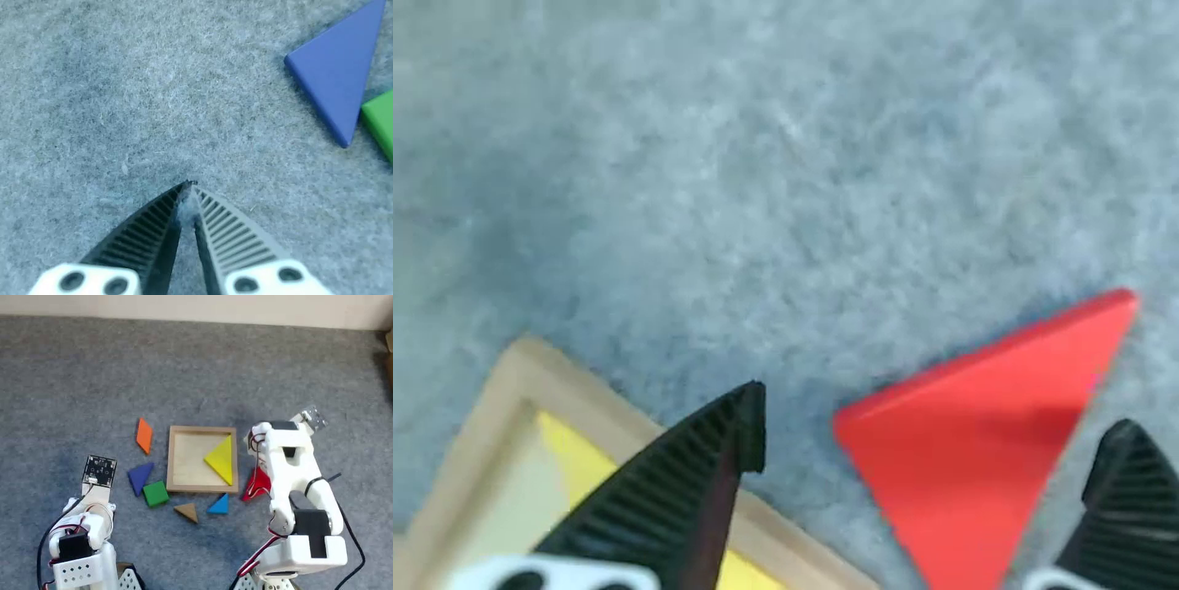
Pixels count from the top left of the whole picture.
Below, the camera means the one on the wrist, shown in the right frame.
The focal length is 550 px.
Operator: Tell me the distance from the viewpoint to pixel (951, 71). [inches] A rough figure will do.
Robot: 4 in
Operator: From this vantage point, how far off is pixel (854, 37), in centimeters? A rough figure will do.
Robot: 11 cm
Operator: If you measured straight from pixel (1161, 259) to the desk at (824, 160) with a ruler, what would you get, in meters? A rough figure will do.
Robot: 0.07 m
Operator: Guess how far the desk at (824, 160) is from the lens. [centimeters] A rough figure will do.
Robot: 12 cm
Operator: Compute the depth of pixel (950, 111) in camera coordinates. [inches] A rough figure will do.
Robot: 4 in
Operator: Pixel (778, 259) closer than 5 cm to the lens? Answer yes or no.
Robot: no
